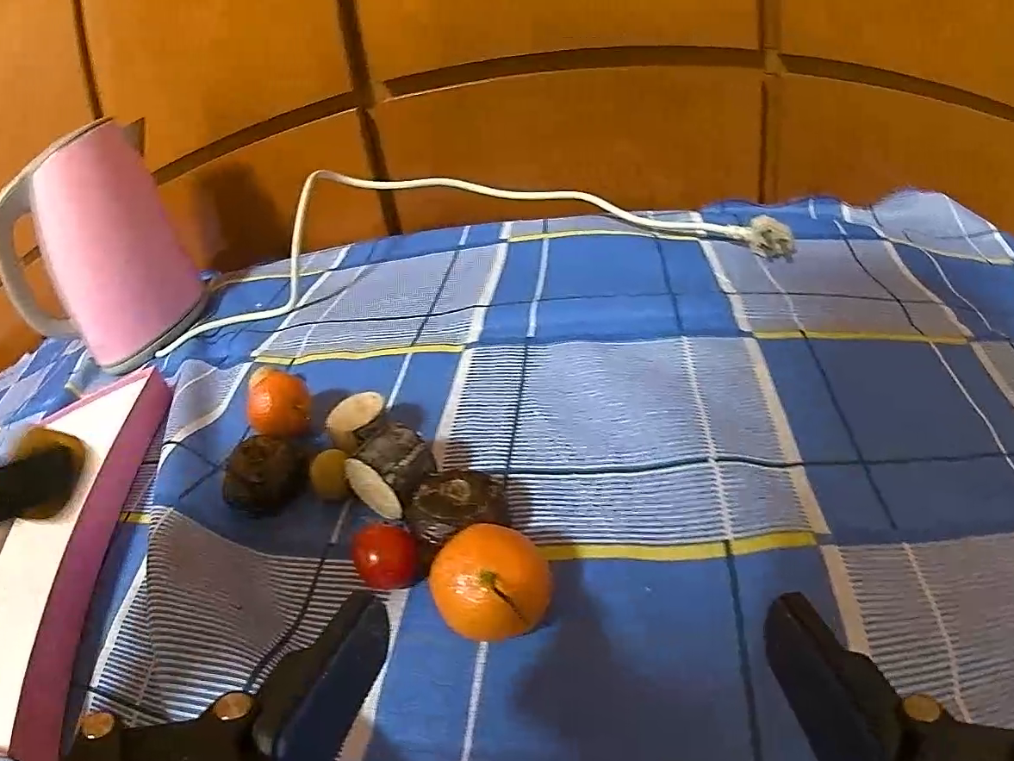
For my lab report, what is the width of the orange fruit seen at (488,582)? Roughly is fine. 4 cm.
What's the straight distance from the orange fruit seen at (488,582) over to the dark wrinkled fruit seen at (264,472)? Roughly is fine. 14 cm.
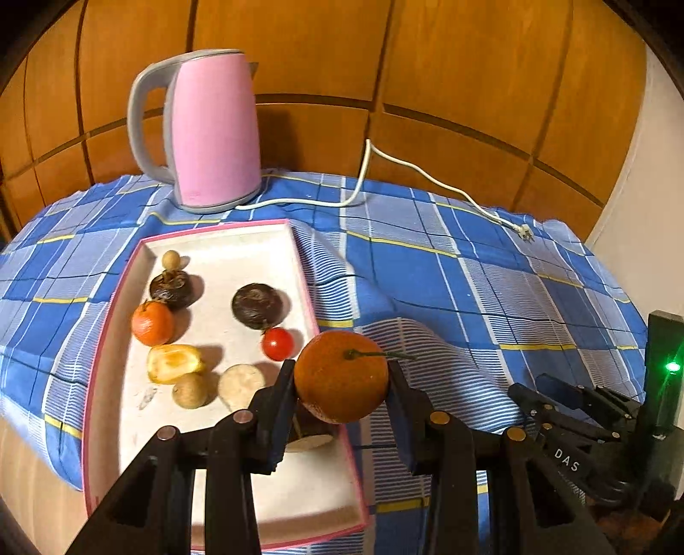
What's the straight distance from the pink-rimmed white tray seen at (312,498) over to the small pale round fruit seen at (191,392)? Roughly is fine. 11 cm.
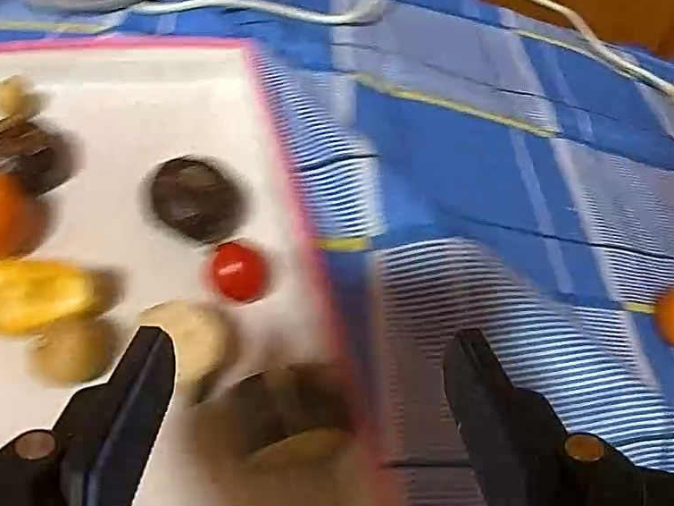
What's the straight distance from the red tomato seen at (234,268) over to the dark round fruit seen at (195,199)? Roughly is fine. 4 cm.
